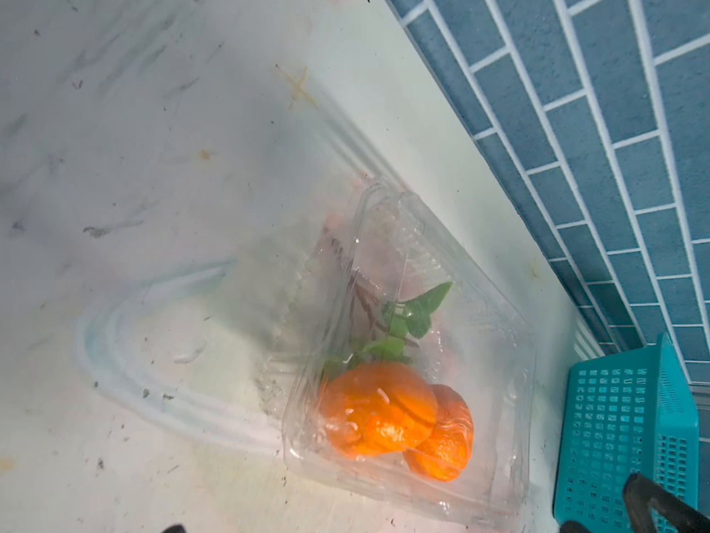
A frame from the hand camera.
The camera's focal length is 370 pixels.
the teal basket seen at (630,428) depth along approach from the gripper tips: 25.8 cm.
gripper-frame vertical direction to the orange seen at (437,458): Down.
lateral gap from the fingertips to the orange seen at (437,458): Right by 3.9 cm.
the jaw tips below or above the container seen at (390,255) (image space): Below.
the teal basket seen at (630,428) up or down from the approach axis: Down.
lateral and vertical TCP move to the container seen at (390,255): Right by 1.3 cm, up by 0.2 cm.
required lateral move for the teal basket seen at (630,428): Right.
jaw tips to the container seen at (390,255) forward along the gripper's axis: 19.9 cm.
